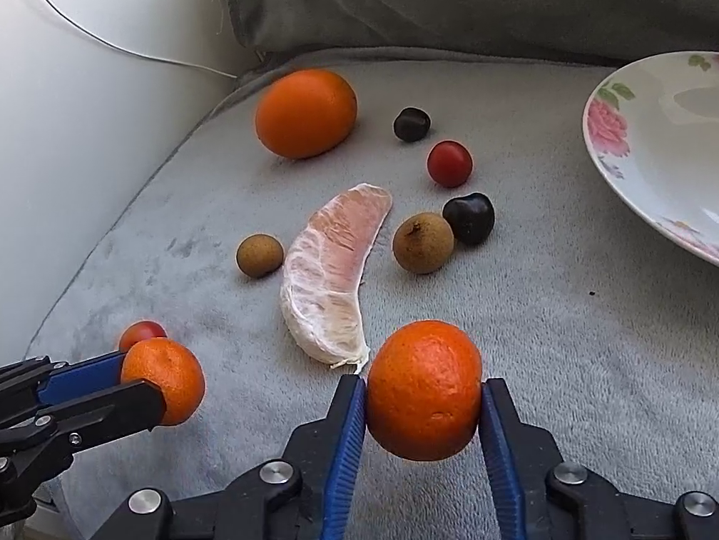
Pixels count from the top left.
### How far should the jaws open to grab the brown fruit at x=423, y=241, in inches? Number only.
1.1

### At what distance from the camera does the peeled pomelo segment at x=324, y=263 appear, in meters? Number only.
0.212

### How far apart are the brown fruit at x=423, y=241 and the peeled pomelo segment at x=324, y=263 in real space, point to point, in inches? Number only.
2.0

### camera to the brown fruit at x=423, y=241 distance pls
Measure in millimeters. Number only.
194

